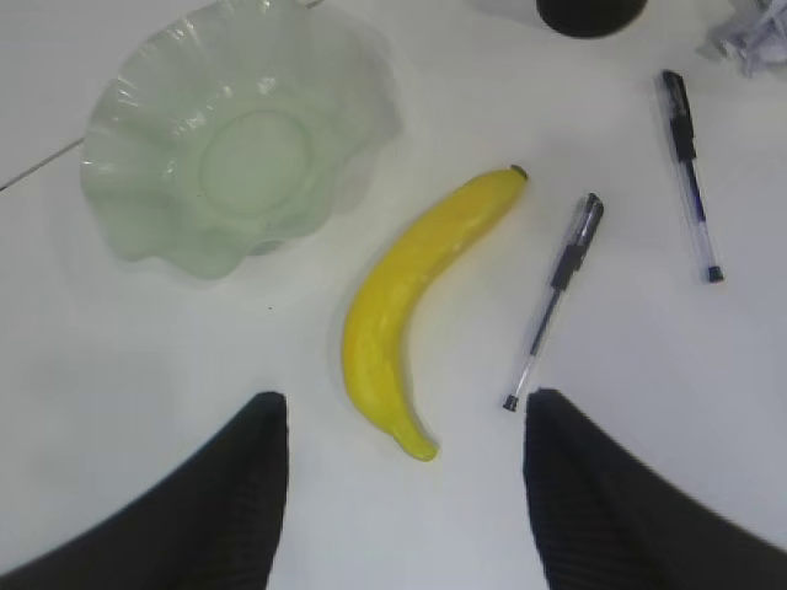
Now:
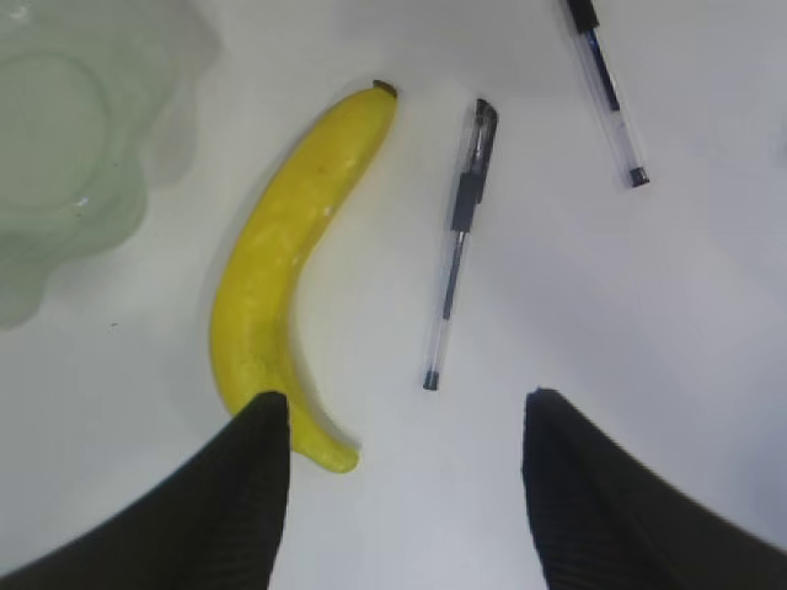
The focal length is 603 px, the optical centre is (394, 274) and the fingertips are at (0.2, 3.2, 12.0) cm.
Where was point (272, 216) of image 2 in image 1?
[416, 242]
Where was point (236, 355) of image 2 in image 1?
[361, 339]
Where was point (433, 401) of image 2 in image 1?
[509, 420]
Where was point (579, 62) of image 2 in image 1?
[677, 181]
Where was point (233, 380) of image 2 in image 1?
[353, 359]
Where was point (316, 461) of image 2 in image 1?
[402, 445]
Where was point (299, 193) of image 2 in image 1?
[440, 229]
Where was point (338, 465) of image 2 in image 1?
[419, 453]
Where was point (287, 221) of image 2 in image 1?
[425, 248]
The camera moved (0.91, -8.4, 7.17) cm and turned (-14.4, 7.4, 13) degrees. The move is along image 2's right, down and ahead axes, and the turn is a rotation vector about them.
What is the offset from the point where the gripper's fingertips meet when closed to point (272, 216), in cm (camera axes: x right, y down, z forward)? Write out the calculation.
Same point in image 1: (416, 242)
Lens distortion: small
With the camera's turn undone = (416, 242) rotated by (14.4, -7.4, -13) degrees = (311, 90)
Parallax in y = 90 − 216 = -126 px
Pixels from centre = 90 − 274 = -184 px
Depth = (focal length × move down − pixels from centre × move ahead) / parallax = (603 × (-8.4) − (-184) × 7.17) / (-126) = (-5065.2 − (-1319.28)) / (-126) = -3745.92 / (-126) = 29.7 cm
Right of the camera = (x − centre x) × depth / focal length = (272 − 394) × 29.7 / 603 = -6.0 cm
Down from the camera = (y − centre y) × depth / focal length = (216 − 274) × 29.7 / 603 = -2.9 cm
From the fingertips = (right, down, depth) − fingertips = (-6.0, -2.9, 29.7) − (0.2, 3.2, 12.0) = (-6.2, -6.1, 17.7) cm
If I closed now, would that point be between the fingertips? no
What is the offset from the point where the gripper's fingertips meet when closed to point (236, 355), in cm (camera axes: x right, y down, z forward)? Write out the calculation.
Same point in image 1: (361, 339)
Lens distortion: small
With the camera's turn undone = (361, 339) rotated by (14.4, -7.4, -13) degrees = (280, 202)
Parallax in y = 202 − 355 = -153 px
Pixels from centre = 202 − 274 = -72 px
Depth = (focal length × move down − pixels from centre × move ahead) / parallax = (603 × (-8.4) − (-72) × 7.17) / (-153) = (-5065.2 − (-516.24)) / (-153) = -4548.96 / (-153) = 29.7 cm
Right of the camera = (x − centre x) × depth / focal length = (236 − 394) × 29.7 / 603 = -7.8 cm
Down from the camera = (y − centre y) × depth / focal length = (355 − 274) × 29.7 / 603 = 4.0 cm
From the fingertips = (right, down, depth) − fingertips = (-7.8, 4.0, 29.7) − (0.2, 3.2, 12.0) = (-8.0, 0.8, 17.7) cm
If I closed now, would that point be between the fingertips? no
